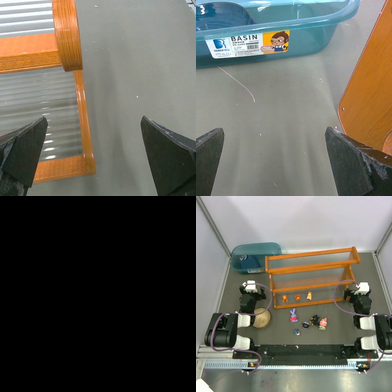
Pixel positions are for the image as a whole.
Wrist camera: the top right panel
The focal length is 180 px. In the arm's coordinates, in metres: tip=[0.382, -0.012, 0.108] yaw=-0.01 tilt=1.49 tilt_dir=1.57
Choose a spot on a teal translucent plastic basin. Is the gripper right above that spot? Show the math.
Teal translucent plastic basin: at (238, 27)
Going straight down, the gripper lands at: (277, 166)
Error right in the image ≈ -0.048 m
Error up in the image ≈ 0.160 m
Image right, in the arm's axes = (cos(yaw), sin(yaw)) = (cos(-0.01), sin(-0.01)) = (1.000, -0.010)
Image up, in the arm's axes = (-sin(yaw), cos(yaw)) = (0.010, 1.000)
Move = error right × image right + error up × image up = -0.048 × (1.000, -0.010) + 0.160 × (0.010, 1.000) = (-0.046, 0.160) m
Target = tip + move = (0.382, -0.012) + (-0.046, 0.160) = (0.336, 0.148) m
Distance to move = √((-0.046)² + 0.160²) = 0.166 m
Lined up (within 0.02 m)? 0.166 ≥ 0.02, so no
